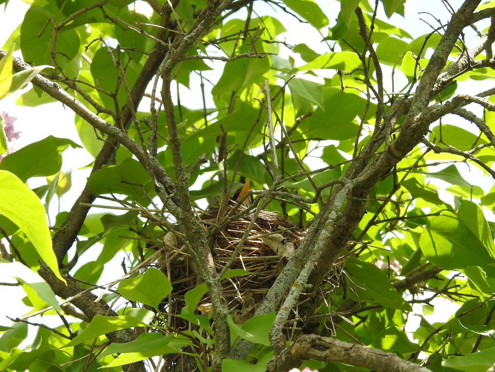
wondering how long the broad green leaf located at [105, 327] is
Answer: About 3.1 inches
